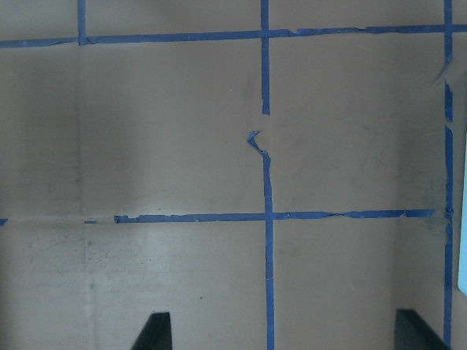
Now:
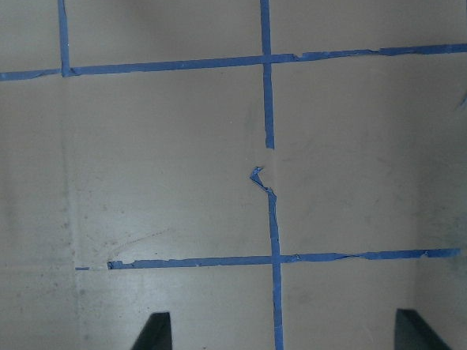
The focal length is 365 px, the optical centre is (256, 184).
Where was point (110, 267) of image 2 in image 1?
[116, 221]
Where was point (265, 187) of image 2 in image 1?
[260, 150]
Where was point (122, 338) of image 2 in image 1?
[125, 287]
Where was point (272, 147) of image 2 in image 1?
[267, 113]
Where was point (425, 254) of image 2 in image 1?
[404, 214]
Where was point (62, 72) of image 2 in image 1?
[78, 40]
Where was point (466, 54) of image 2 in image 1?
[443, 34]
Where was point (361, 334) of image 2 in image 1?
[345, 287]
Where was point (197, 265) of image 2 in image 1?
[196, 220]
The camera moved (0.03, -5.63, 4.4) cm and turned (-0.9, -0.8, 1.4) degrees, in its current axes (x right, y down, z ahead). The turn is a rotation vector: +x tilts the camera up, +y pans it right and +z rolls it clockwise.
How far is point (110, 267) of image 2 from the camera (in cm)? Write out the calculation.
Same point in image 1: (116, 221)
Lens distortion: small
Without the rotation = (116, 221) rotated by (0.9, 0.8, -1.4) degrees = (123, 218)
Parallax in y = 218 - 267 = -49 px
Pixels from centre = 218 - 184 = 34 px
Depth = (focal length × move down - pixels from centre × move ahead) / parallax = (365 × (-5.63) - 34 × 4.4) / (-49) = (-2054.95 - 149.6) / (-49) = -2204.55 / (-49) = 45.0 cm
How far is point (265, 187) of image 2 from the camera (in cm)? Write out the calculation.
Same point in image 1: (260, 150)
Lens distortion: small
Without the rotation = (260, 150) rotated by (0.9, 0.8, -1.4) degrees = (264, 144)
Parallax in y = 144 - 187 = -43 px
Pixels from centre = 144 - 184 = -40 px
Depth = (focal length × move down - pixels from centre × move ahead) / parallax = (365 × (-5.63) - (-40) × 4.4) / (-43) = (-2054.95 - (-176)) / (-43) = -1878.95 / (-43) = 43.7 cm
